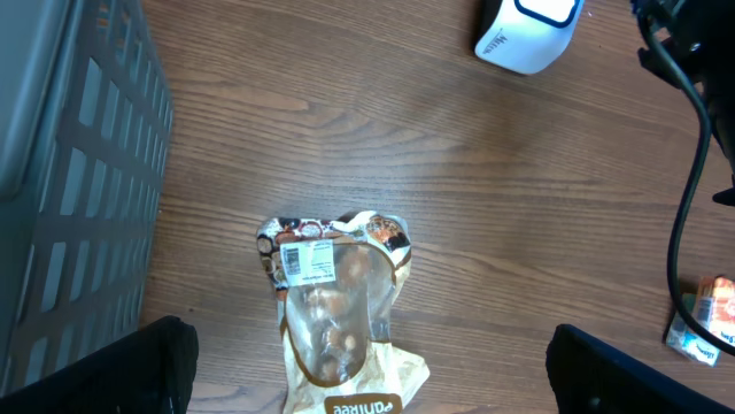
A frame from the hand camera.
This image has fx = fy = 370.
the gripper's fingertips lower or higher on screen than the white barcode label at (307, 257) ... lower
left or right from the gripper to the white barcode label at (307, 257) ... left
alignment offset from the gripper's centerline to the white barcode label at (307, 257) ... left: 0.06 m and down: 0.12 m
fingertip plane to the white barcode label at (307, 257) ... 0.22 m
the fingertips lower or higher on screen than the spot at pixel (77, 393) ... higher
